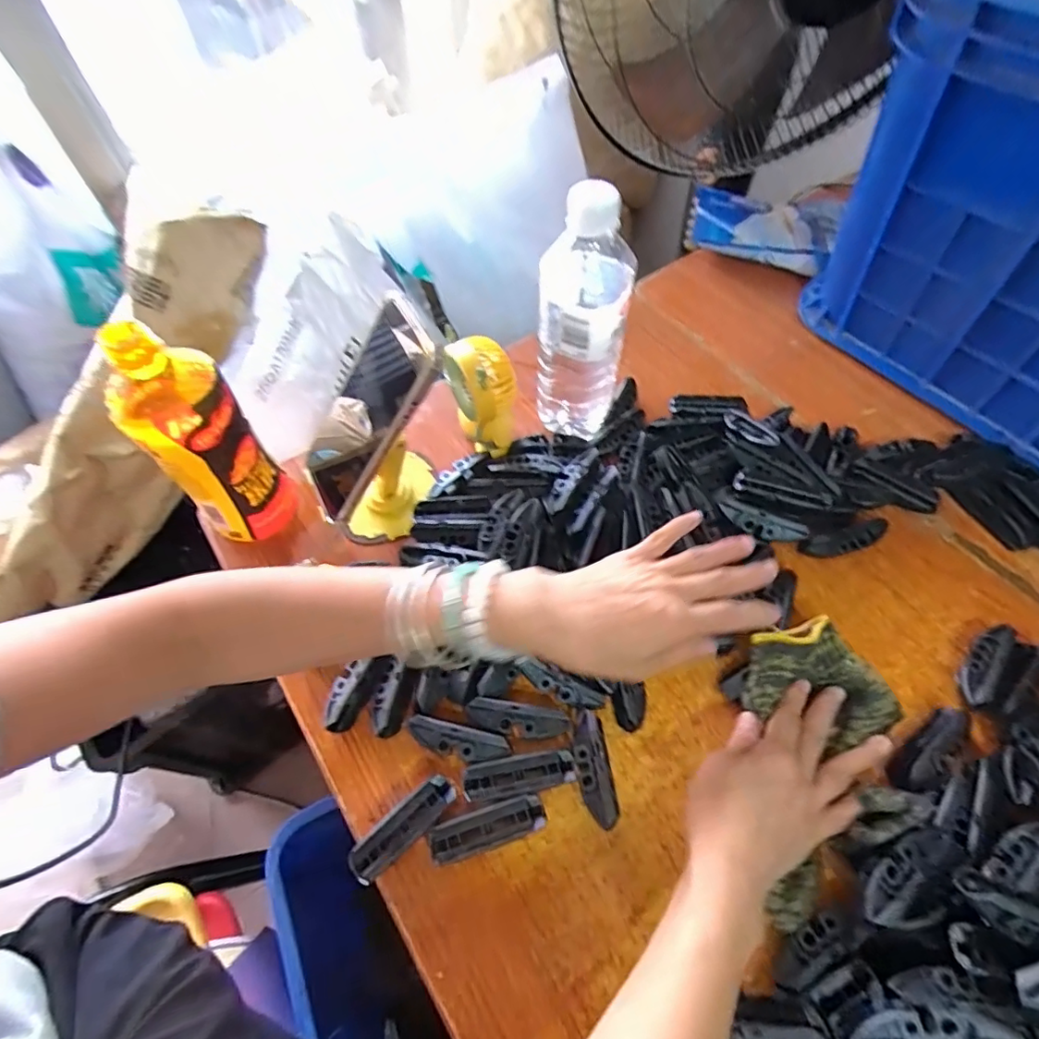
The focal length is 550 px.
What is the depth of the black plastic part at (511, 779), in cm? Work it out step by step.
Edge pixels: (463, 785), (573, 766)
Real size ≈ 7.3 cm
Size in the image = √((573 − 463)² + (785 − 766)²) = 112 px
Depth = focal length × real size / size in the image = 550 × 7.3 / 112 = 35.8 cm
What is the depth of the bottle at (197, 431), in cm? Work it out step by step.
Edge pixels: (99, 329), (290, 522)
Real size ≈ 19.5 cm
Size in the image = √((290 − 99)² + (522 − 329)²) = 272 px
Depth = focal length × real size / size in the image = 550 × 19.5 / 272 = 39.4 cm
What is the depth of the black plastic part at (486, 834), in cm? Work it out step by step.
Edge pixels: (429, 848), (543, 807)
Real size ≈ 7.7 cm
Size in the image = √((543 − 429)² + (848 − 807)²) = 121 px
Depth = focal length × real size / size in the image = 550 × 7.7 / 121 = 35.0 cm
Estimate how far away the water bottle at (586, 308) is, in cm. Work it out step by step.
Edge pixels: (589, 179), (583, 438)
Real size ≈ 20.8 cm
Size in the image = √((589 − 583)² + (438 − 179)²) = 259 px
Depth = focal length × real size / size in the image = 550 × 20.8 / 259 = 44.2 cm
